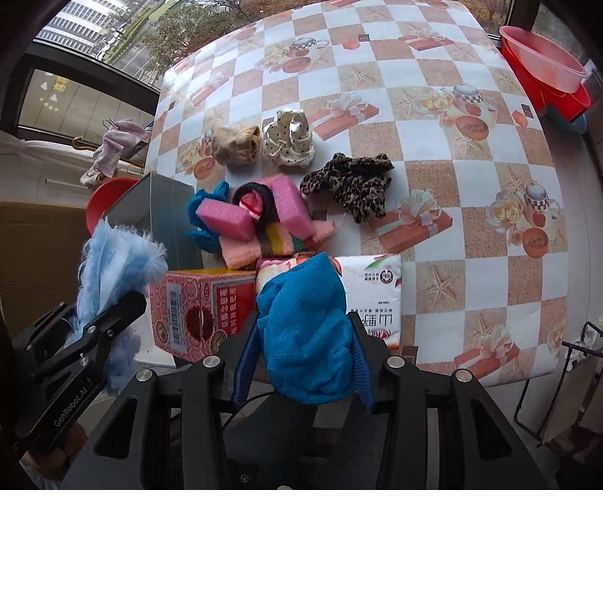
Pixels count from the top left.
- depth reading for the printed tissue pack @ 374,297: 0.205 metres.
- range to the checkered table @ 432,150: 0.239 metres.
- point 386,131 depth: 0.259 metres.
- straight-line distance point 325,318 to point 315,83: 0.354 metres.
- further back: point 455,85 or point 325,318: Point 455,85.
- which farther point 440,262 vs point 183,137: Point 183,137.
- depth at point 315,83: 0.289 metres.
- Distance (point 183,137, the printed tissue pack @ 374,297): 0.448 metres.
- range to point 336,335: 0.096 metres.
